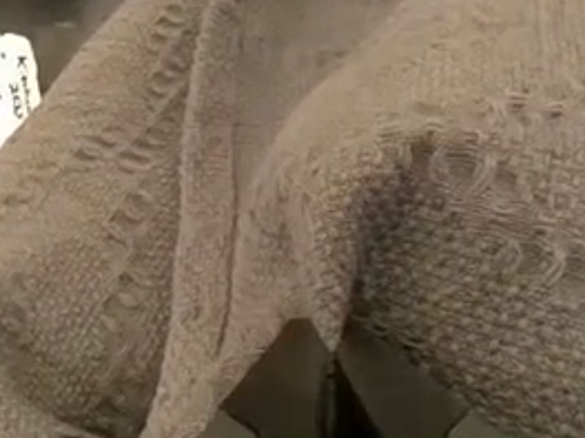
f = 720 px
The range from the camera to pixel (40,220) is 0.16 m.
The distance between the lens and pixel (386,366) is 0.09 m.
From pixel (40,220) to pixel (493,147) it is 0.10 m.
As the crow flies, pixel (386,366) to pixel (149,153) is 0.09 m.
Measured from the camera, the farther of pixel (149,153) and pixel (559,313) is pixel (149,153).
Measured point to point, pixel (559,313) and pixel (351,277) are 0.03 m apart.
